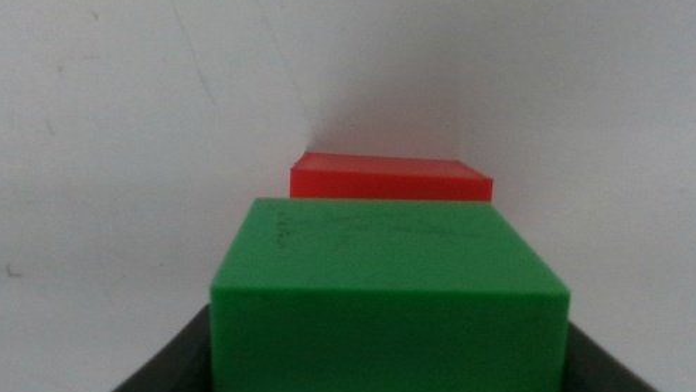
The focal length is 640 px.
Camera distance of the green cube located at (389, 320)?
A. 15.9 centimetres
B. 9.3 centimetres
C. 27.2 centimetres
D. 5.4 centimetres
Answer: B. 9.3 centimetres
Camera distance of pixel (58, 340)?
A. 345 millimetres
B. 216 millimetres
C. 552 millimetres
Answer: B. 216 millimetres
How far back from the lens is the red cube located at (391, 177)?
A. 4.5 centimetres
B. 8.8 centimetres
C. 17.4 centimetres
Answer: C. 17.4 centimetres
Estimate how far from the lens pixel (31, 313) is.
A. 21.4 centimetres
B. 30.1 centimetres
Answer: A. 21.4 centimetres
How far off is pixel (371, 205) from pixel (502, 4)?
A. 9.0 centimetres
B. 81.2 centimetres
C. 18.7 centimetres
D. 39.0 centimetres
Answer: A. 9.0 centimetres
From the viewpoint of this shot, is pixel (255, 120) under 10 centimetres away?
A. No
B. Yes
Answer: A. No
